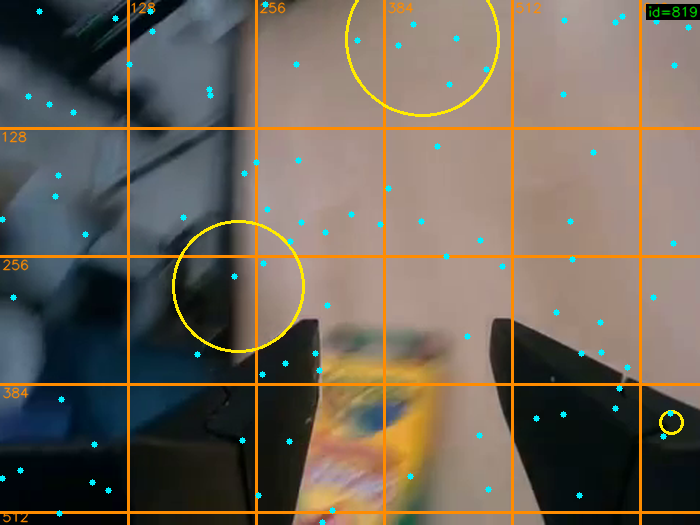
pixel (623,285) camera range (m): 0.204
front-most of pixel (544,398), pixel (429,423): pixel (544,398)
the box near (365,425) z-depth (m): 0.233
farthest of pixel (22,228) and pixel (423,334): pixel (22,228)
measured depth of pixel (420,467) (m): 0.218
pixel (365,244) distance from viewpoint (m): 0.289
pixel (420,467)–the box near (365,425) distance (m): 0.033
